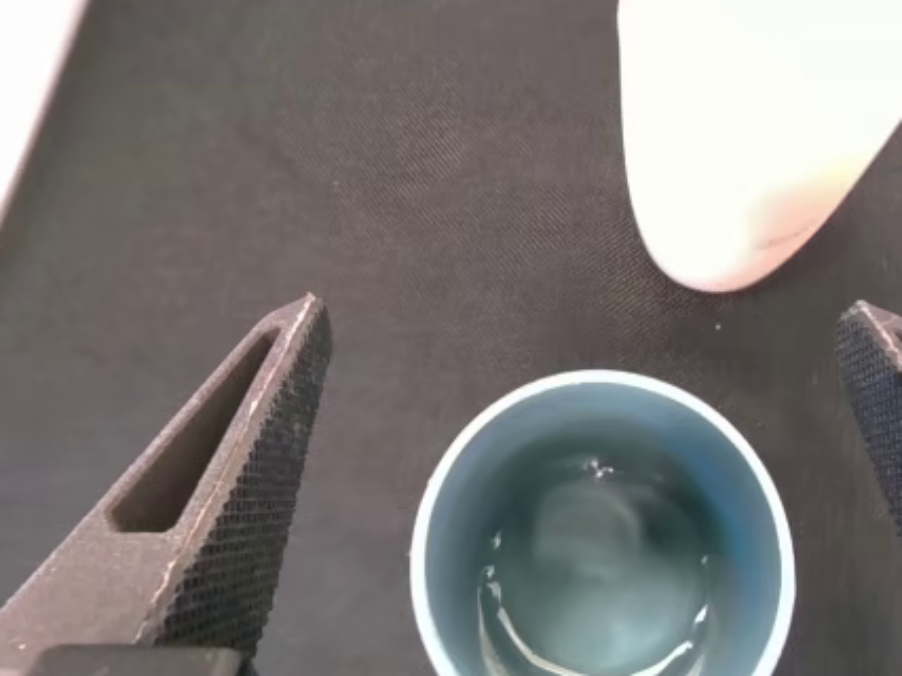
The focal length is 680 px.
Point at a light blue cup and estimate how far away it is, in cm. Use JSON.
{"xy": [605, 560], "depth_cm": 21.6}
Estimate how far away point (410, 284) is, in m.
0.270
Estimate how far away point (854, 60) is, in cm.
16.6
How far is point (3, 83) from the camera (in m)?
0.316
